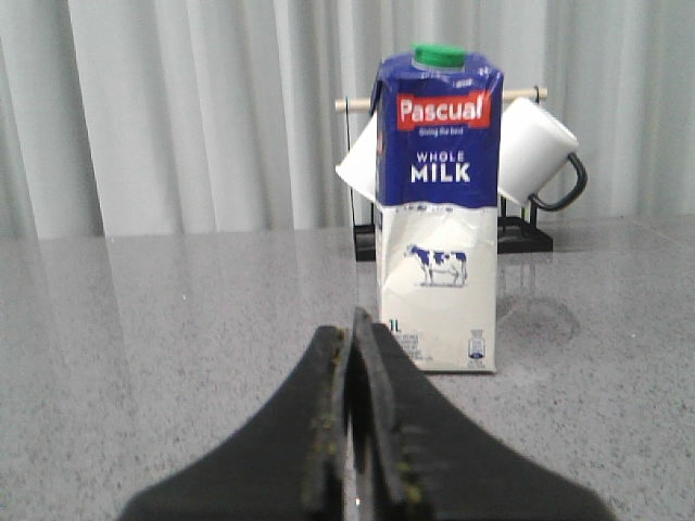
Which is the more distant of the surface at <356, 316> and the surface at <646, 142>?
the surface at <646, 142>

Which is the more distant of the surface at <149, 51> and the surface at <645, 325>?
the surface at <149, 51>

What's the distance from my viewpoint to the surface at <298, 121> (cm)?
74.7 cm

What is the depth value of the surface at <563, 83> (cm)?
73.2 cm

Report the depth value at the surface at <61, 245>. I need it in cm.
77.1 cm

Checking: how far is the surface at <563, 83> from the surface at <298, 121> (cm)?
36.7 cm

